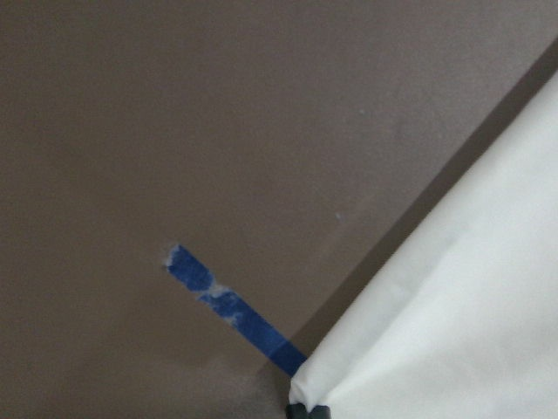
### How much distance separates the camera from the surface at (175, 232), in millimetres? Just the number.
146

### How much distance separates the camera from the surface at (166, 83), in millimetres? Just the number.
139

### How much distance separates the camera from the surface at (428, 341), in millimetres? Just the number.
168

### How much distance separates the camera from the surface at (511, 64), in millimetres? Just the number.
162

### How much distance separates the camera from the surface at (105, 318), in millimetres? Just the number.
145

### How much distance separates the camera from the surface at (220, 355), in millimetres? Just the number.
155

